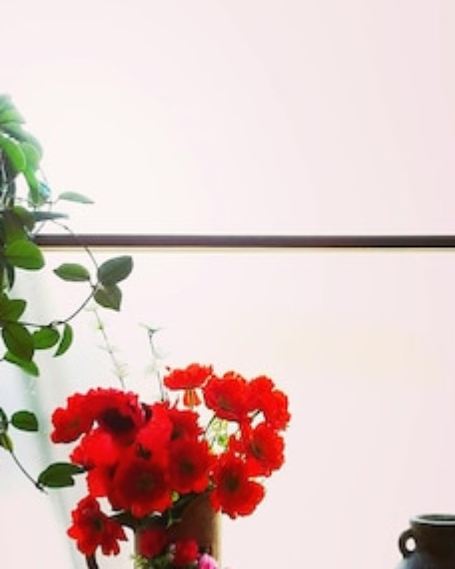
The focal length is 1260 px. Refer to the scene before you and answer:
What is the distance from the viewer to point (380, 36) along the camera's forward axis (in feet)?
6.98

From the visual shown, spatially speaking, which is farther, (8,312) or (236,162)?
(236,162)

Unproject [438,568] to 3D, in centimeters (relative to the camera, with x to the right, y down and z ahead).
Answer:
(32, 42, 193)

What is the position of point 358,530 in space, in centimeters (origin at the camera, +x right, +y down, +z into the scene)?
(22, 41, 215)

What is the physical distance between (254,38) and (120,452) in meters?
0.73

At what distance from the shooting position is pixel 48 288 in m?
2.11

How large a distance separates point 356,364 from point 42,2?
0.80 m

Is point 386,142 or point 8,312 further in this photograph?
point 386,142

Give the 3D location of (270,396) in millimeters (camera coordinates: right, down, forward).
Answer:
(64, 168, 1921)

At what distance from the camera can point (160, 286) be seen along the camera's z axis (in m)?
2.12

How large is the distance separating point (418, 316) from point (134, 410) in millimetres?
534

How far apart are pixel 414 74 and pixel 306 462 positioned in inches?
26.6

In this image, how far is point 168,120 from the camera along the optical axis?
2.11 meters

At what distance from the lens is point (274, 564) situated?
214cm

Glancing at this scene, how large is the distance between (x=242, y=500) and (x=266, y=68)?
0.72m

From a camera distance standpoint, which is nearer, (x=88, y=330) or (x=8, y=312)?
(x=8, y=312)

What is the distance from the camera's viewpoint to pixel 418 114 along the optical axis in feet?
7.00

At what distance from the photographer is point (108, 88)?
6.91 ft

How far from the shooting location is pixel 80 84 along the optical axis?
2.10 m

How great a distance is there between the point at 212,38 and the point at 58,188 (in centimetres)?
36

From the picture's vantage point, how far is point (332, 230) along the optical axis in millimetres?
2132
